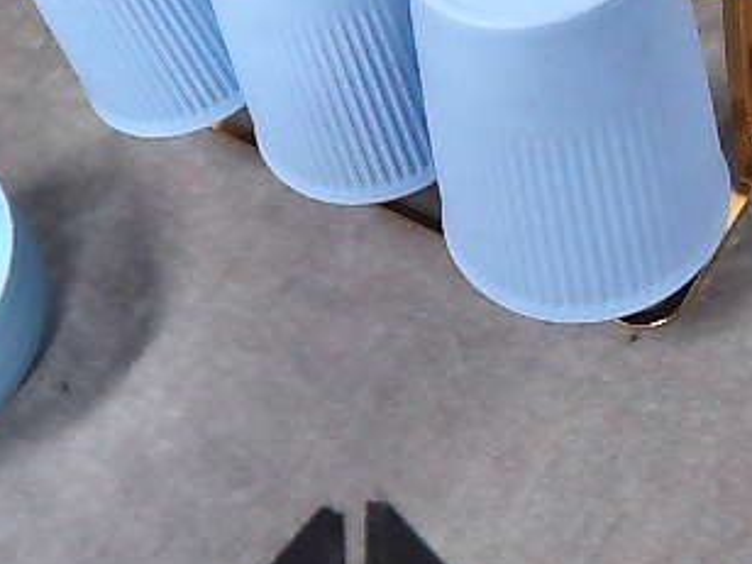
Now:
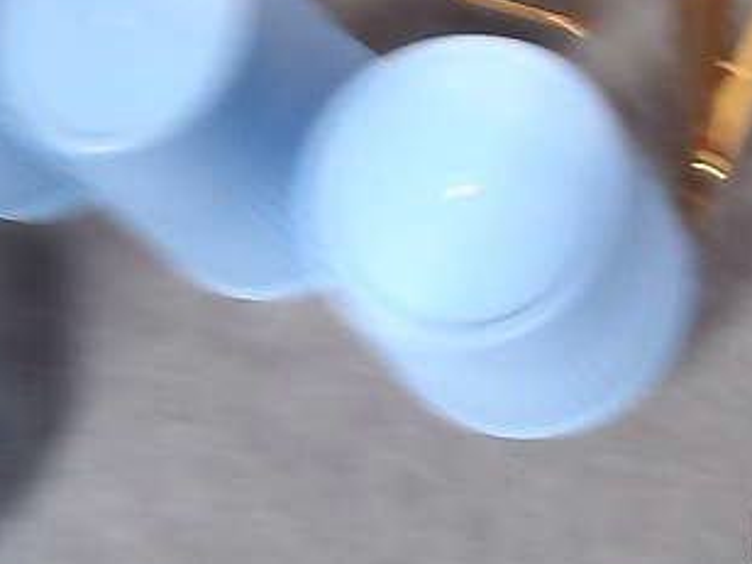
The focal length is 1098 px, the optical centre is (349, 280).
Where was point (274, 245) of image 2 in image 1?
[367, 117]
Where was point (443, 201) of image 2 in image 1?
out of view
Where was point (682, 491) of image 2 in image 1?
[709, 435]
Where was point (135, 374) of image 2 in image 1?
[214, 310]
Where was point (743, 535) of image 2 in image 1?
out of view
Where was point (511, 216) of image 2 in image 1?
out of view
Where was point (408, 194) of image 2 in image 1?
out of view
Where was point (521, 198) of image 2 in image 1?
out of view
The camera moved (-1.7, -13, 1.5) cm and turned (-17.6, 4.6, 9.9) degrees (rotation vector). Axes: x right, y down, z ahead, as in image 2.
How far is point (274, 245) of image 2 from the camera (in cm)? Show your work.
Match in image 1: (367, 117)
Lens distortion: small
Corrected for the turn = (367, 117) rotated by (17.6, -4.6, -9.9) degrees = (213, -249)
Disparity in y = -249 - 245 = -494 px
Pixels from centre = -249 - 280 = -529 px
Depth = (focal length * move down - pixels from centre * move ahead) / disparity = (1098 * (-13) - (-529) * 1.5) / (-494) = (-14274 - (-793.5)) / (-494) = -13480.5 / (-494) = 27.3 cm
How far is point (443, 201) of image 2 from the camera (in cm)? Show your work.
Match in image 1: out of view, so can't triangulate
Depth by eye ~ 19.1 cm
